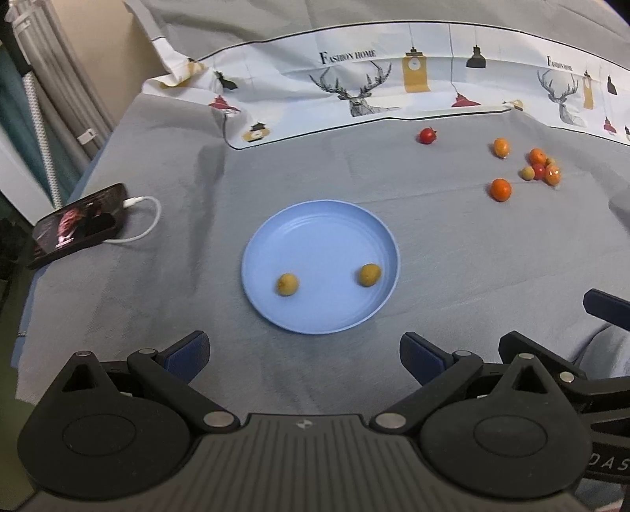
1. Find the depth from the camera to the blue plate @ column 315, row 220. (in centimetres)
Approximately 41.5 centimetres.
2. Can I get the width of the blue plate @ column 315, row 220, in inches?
Approximately 7.8 inches.
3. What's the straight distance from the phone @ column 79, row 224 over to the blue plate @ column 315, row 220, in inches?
Approximately 12.4 inches.
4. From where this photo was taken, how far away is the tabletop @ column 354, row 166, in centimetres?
Approximately 48.1 centimetres.
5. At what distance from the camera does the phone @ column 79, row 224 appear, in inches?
Approximately 10.1 inches.
